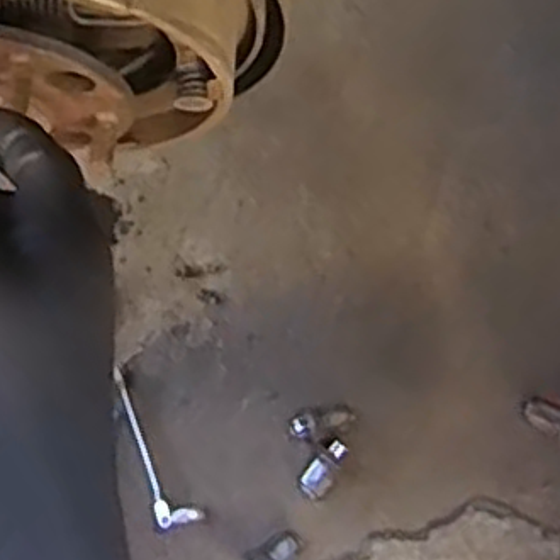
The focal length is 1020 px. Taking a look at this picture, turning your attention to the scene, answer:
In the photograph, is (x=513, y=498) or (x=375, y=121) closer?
(x=513, y=498)

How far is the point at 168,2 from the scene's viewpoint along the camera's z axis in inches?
16.45

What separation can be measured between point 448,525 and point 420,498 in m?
0.028

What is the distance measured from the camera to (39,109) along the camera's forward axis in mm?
487

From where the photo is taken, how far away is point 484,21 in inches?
37.04

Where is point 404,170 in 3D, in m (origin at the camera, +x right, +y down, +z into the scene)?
(0.106, -0.096, 0.896)

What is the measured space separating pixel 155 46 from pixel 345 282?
0.349 m

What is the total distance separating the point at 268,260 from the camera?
0.848 metres

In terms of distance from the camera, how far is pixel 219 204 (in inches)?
34.15

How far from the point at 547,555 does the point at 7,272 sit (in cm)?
61.2

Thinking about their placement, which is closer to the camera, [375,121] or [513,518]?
[513,518]

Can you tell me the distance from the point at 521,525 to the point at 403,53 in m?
0.420

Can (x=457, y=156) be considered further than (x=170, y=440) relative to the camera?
Yes

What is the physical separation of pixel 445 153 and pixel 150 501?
39.1cm

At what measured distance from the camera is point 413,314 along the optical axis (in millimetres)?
854

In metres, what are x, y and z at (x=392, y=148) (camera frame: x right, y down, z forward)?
(0.098, -0.116, 0.909)

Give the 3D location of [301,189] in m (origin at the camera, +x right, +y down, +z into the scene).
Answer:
(0.017, -0.079, 0.883)

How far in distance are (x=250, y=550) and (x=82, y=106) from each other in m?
0.413

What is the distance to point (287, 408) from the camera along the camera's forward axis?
820 millimetres

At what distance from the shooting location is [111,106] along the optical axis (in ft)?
1.563

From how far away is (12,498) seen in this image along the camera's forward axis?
0.937 ft
